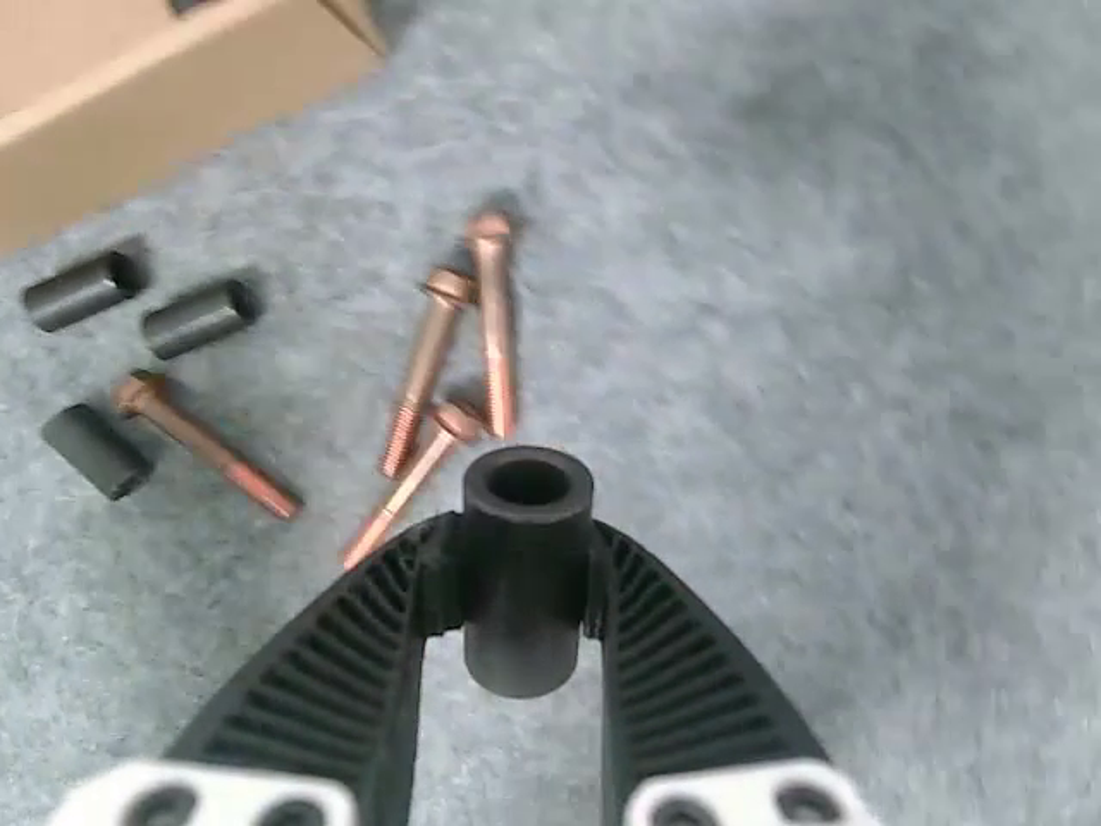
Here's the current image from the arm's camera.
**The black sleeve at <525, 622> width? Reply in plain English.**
The black sleeve at <525, 622>: about 0.7 inches.

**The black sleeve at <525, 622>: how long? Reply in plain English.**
1.7 inches, roughly.

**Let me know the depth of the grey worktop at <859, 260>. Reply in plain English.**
About 9.9 inches.

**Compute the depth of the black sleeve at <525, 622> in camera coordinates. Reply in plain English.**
Looks like 4.7 inches.

